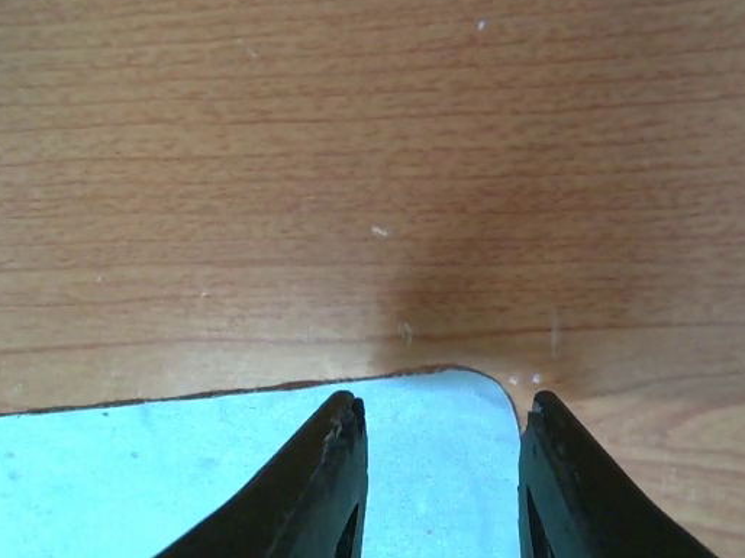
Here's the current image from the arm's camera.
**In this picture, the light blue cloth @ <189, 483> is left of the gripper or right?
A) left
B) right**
A

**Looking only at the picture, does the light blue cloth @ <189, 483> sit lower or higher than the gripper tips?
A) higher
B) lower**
B

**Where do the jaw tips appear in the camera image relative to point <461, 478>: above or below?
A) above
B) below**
A

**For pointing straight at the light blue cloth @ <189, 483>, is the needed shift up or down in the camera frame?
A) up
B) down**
B

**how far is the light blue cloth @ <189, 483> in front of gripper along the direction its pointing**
0.9cm

